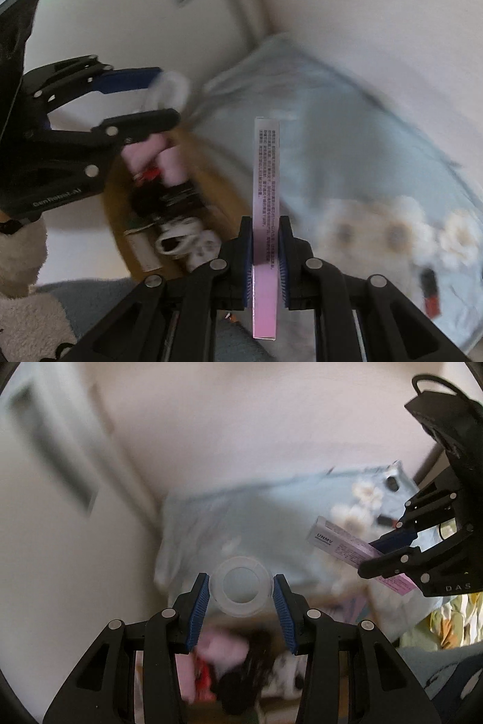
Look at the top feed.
Out of the floral cloth at pixel 333,148 and the pink box at pixel 265,227, which one is the farther away?
=> The floral cloth.
Measure the width of the pink box at pixel 265,227 from the image.
=> 1.4 centimeters.
